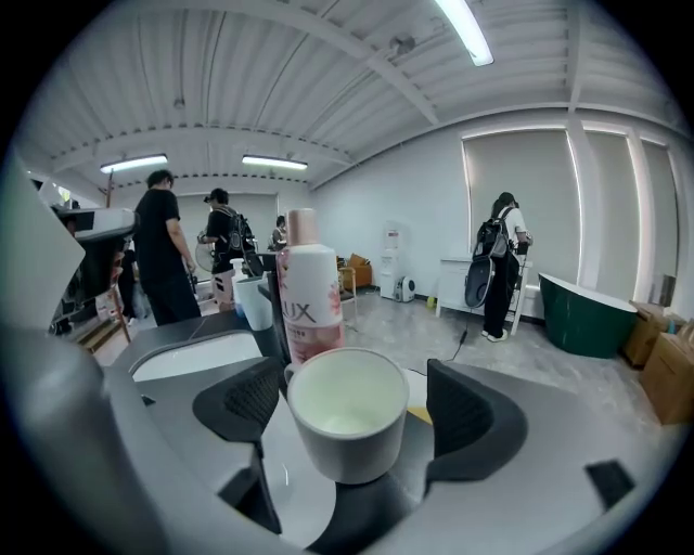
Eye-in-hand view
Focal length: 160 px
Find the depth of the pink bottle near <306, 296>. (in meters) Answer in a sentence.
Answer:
The range from the camera to the pink bottle near <306, 296> is 0.146m.
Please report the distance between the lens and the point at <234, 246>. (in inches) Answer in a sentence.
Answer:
The point at <234, 246> is at a depth of 60.1in.
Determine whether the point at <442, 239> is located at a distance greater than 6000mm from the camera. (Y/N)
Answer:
N.
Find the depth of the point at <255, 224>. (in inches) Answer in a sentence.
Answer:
The z-distance from the camera to the point at <255, 224> is 164.1in.
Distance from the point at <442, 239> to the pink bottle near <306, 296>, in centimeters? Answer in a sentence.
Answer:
The distance separating the pink bottle near <306, 296> and the point at <442, 239> is roughly 292.2cm.
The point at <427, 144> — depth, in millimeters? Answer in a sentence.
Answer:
From where the picture was taken, the point at <427, 144> is about 2234mm away.
